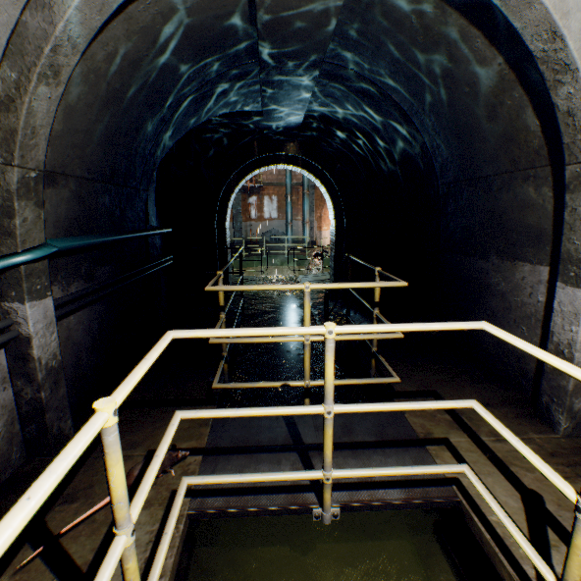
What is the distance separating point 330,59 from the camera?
4.09m

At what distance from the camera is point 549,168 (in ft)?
9.30

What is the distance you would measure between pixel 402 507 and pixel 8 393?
293 cm

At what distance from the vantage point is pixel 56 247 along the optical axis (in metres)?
2.34

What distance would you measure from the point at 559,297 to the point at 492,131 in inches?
72.0

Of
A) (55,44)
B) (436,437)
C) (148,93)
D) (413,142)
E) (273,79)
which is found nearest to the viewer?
(55,44)

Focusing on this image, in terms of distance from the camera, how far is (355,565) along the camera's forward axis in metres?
2.66

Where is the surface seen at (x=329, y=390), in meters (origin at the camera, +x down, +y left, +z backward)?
(0.58, -0.22, -1.84)

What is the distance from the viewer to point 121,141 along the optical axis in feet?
11.4

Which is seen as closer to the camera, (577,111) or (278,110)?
(577,111)

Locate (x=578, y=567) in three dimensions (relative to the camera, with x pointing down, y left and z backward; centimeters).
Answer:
(111, -115, -132)

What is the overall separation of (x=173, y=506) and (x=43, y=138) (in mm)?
2531

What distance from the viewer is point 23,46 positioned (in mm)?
1817

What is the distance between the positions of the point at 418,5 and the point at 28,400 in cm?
462

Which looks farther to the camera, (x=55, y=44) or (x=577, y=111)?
(x=577, y=111)

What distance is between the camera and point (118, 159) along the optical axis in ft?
11.8

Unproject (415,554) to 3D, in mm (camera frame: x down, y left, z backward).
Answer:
(2193, -1040, -2695)

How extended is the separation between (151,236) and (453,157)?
14.2 ft

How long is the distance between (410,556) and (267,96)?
6.08 metres

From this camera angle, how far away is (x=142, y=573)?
1684 mm

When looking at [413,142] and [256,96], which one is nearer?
[413,142]

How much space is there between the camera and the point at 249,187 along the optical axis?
74.9ft

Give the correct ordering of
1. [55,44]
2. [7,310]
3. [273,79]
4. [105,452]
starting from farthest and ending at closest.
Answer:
1. [273,79]
2. [7,310]
3. [55,44]
4. [105,452]
